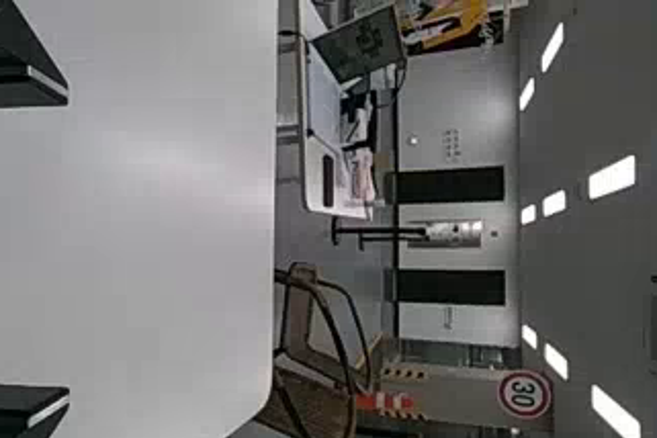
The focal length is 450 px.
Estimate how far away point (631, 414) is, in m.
4.05
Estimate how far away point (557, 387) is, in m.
6.39
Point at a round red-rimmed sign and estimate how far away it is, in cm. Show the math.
Pixel: (522, 387)
Endpoints: (524, 371), (524, 418)
Size in pixels = 418 - 371 = 47 px
Actual size ~ 44.8 cm
Depth = focal length * actual size / size in pixels = 450 * 44.8 / 47 = 428.9 cm
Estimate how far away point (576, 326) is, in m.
5.56
